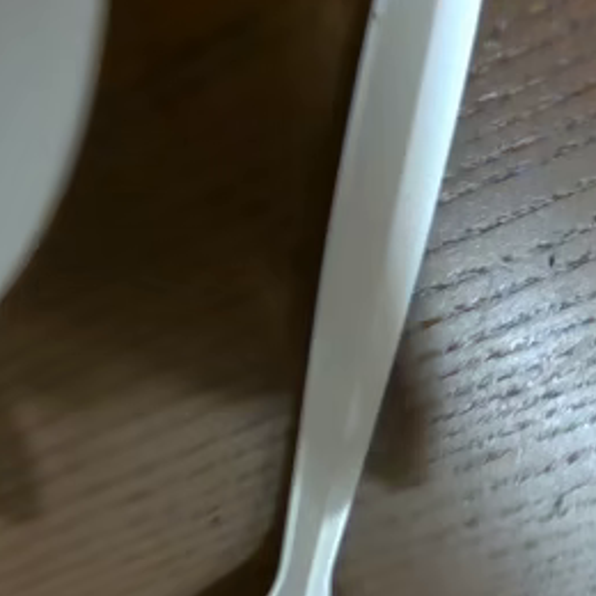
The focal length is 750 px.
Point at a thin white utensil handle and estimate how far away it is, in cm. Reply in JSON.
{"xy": [425, 5], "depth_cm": 7.2}
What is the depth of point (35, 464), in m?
0.101
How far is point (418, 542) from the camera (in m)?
0.113
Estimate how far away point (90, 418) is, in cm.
9.8
